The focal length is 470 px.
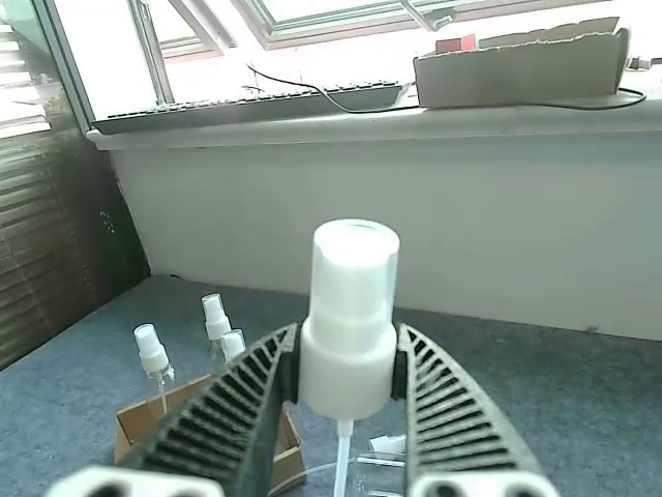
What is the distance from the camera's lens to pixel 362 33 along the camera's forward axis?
0.914 meters

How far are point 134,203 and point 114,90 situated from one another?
0.192m

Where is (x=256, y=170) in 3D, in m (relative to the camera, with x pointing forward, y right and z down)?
(0.644, -0.120, -0.109)

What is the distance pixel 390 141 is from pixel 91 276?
0.555 m

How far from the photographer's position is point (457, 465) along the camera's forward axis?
8.0 centimetres

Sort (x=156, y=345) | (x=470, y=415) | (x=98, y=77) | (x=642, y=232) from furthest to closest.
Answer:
(x=98, y=77) → (x=642, y=232) → (x=156, y=345) → (x=470, y=415)

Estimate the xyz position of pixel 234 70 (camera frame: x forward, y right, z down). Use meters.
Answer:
(1.099, -0.255, -0.419)

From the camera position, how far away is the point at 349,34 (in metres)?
0.926

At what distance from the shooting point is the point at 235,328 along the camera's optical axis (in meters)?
0.654

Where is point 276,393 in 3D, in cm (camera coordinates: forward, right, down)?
(10.8, -1.5, 3.3)

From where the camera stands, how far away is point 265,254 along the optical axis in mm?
713

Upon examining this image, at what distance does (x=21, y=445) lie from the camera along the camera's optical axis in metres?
0.516

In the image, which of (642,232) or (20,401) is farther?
(20,401)

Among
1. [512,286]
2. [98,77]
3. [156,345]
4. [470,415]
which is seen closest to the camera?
[470,415]

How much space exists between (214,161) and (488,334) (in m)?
0.438

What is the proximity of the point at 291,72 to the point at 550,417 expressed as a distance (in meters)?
0.864

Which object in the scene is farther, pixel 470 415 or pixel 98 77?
pixel 98 77

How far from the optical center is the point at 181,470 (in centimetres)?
7.9

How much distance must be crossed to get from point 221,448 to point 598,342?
0.532 m

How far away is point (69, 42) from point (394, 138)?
54.9cm

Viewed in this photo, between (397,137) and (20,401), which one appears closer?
(397,137)

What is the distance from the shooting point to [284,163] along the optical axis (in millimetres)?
615

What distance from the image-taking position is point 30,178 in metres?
0.682
